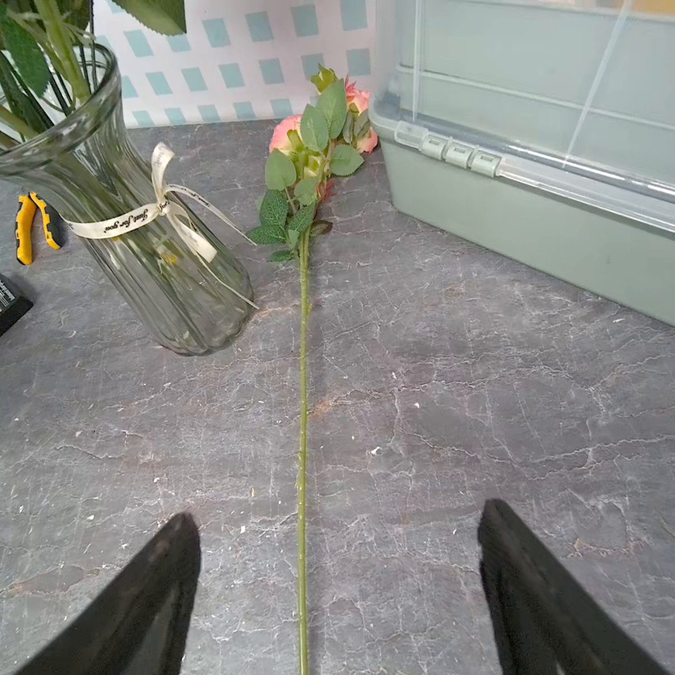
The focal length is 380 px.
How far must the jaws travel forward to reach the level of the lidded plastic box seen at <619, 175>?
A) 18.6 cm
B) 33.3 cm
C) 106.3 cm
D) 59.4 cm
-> A
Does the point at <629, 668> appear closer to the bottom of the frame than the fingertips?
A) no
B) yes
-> B
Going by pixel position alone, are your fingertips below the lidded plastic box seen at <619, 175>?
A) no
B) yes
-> B
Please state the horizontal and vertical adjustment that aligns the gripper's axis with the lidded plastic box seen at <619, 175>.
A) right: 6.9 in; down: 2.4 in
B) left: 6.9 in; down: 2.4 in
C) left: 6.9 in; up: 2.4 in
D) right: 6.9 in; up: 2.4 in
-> D
